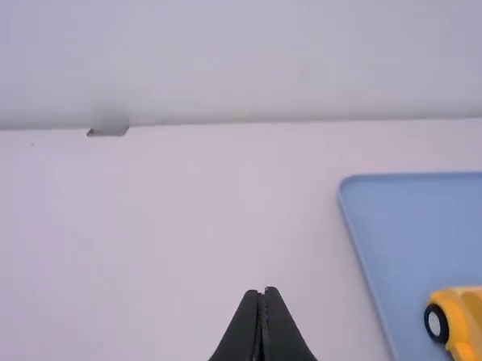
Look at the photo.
**Question:** What left-right shift would put the TCP in line with the yellow car? (Unit: cm)
**Answer:** right by 14.8 centimeters

**Question:** How far is the yellow car in front of your fingers, counting only the gripper's forward direction? (Unit: cm)
**Answer:** approx. 8.8 centimeters

